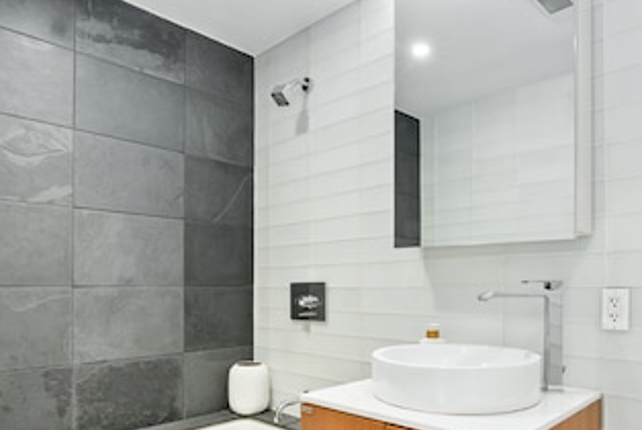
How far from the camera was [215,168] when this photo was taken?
2696mm

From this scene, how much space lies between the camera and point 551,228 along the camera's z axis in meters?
1.48

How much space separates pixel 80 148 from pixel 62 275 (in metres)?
0.54

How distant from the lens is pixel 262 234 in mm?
2754

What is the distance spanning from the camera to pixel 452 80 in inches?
72.8

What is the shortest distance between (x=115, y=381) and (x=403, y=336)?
1314 millimetres

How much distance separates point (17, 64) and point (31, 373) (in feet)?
3.97

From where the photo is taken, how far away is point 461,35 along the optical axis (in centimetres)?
184

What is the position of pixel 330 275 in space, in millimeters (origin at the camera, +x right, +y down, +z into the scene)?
(58, 301, 2311)

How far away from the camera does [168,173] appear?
8.27 ft

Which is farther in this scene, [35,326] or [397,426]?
[35,326]

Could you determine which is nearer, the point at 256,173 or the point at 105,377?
the point at 105,377

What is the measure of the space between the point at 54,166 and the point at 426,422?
1.84 meters

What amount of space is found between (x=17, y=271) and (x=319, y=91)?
1.50 meters

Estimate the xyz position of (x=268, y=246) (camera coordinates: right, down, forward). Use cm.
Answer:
(-26, 20, 271)

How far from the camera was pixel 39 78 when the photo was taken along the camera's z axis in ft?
7.30

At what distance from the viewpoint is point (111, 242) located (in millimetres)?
2302

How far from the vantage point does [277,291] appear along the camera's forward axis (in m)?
2.61

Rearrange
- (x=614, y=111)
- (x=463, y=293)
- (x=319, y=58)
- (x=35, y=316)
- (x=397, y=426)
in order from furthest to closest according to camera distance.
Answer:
1. (x=319, y=58)
2. (x=35, y=316)
3. (x=463, y=293)
4. (x=614, y=111)
5. (x=397, y=426)

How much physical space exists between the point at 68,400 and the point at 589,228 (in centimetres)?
213

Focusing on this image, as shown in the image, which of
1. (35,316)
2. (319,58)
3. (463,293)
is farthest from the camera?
(319,58)

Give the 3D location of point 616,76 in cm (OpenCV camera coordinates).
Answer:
(90, -40, 147)

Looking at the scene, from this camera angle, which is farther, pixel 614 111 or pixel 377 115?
pixel 377 115
